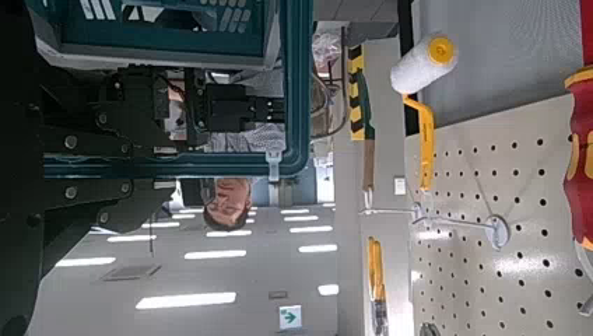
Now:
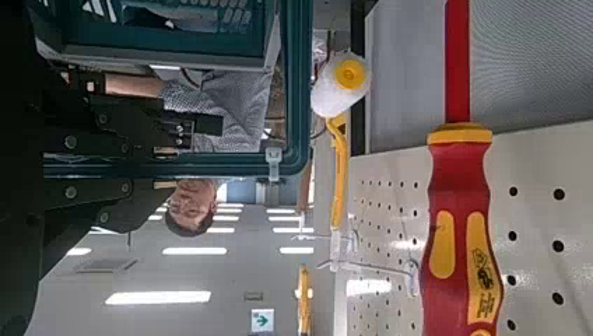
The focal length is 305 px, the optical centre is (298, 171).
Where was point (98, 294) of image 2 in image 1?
[126, 300]
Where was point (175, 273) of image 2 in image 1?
[199, 276]
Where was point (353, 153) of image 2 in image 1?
[408, 132]
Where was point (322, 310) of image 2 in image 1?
[349, 303]
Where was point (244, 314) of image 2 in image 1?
[270, 312]
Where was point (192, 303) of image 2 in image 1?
[219, 304]
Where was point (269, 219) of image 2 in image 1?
[284, 219]
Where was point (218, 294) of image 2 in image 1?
[244, 294]
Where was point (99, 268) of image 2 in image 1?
[126, 275]
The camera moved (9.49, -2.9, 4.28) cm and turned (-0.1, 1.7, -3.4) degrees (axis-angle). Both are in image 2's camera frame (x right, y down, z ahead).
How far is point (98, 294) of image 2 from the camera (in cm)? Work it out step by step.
In image 1: (126, 300)
Lens distortion: small
Corrected for the turn = (126, 300) rotated by (0.1, -1.7, 3.4) degrees = (106, 291)
Disparity in x = 106 - 98 = 8 px, too small to triangulate
Depth: about 404.6 cm
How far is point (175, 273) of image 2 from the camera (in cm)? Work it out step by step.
In image 1: (199, 276)
Lens distortion: small
Corrected for the turn = (199, 276) rotated by (0.1, -1.7, 3.4) degrees = (183, 270)
Disparity in x = 183 - 175 = 8 px, too small to triangulate
Depth: about 430.7 cm
